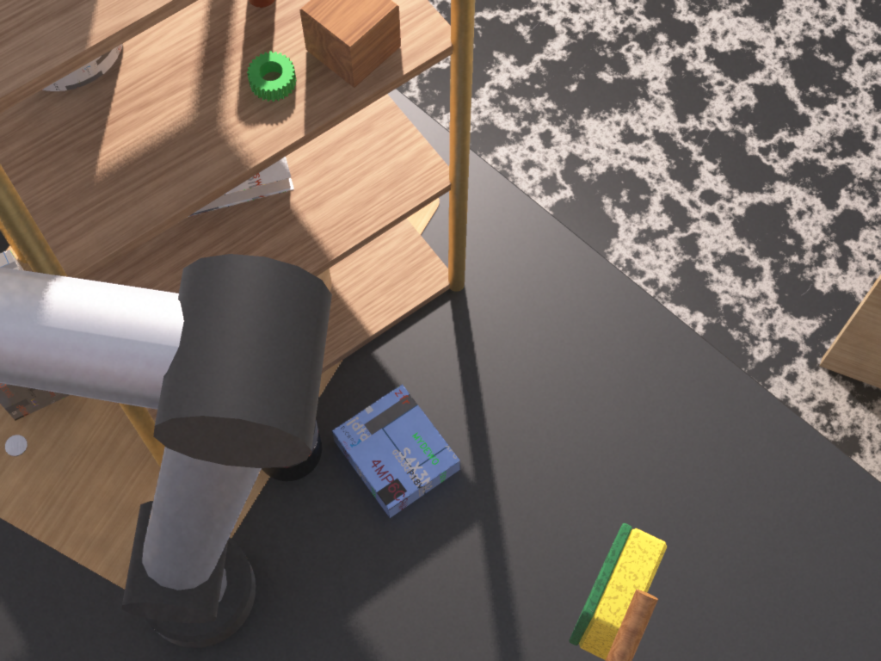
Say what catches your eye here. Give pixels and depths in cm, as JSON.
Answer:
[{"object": "sponge", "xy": [617, 589], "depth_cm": 71.5}, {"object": "gear", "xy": [268, 66], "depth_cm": 88.4}]

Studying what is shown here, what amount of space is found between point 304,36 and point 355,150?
20.9 cm

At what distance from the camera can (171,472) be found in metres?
0.752

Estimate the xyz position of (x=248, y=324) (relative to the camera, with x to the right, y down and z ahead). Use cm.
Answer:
(-8.7, -0.3, 60.1)

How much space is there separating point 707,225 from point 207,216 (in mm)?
1310

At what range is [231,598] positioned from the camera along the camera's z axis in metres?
1.104

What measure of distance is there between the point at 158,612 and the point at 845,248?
4.932 ft

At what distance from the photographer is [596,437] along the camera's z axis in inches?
47.16

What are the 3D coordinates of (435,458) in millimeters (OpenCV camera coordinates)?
(-4, 112, 1160)

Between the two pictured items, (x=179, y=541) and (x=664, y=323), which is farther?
(x=664, y=323)

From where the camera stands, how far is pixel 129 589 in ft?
3.321

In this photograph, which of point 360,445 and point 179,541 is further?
point 360,445

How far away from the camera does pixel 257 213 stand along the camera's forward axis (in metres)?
1.061

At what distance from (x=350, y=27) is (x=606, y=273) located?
0.487m

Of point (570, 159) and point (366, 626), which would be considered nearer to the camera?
point (366, 626)

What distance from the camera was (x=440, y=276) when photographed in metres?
1.248

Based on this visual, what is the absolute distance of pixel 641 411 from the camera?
1208 millimetres

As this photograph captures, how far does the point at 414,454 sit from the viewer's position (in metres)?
1.162
